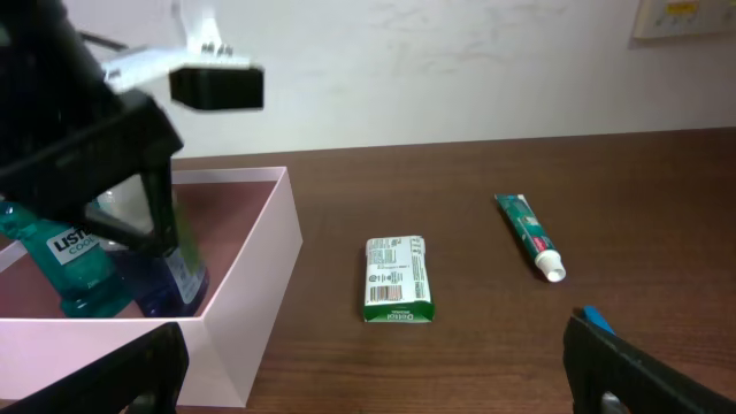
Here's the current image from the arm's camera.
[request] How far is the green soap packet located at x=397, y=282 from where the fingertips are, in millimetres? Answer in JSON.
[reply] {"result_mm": 216}
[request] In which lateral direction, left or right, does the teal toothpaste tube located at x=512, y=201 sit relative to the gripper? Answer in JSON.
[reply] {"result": "right"}
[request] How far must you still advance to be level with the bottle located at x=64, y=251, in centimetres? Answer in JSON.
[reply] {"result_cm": 18}
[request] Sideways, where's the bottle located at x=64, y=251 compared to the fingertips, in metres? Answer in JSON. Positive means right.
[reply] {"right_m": -0.24}
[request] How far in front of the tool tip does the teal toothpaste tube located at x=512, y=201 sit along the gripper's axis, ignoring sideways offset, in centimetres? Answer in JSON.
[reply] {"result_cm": 31}
